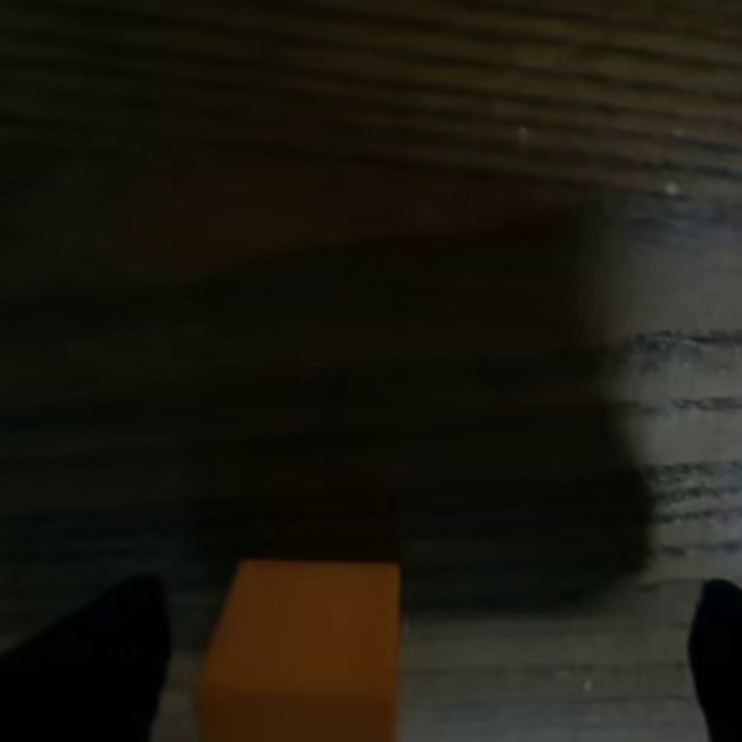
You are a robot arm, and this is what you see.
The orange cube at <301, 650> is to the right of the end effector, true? No.
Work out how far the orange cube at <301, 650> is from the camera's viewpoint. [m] Around 0.090 m.
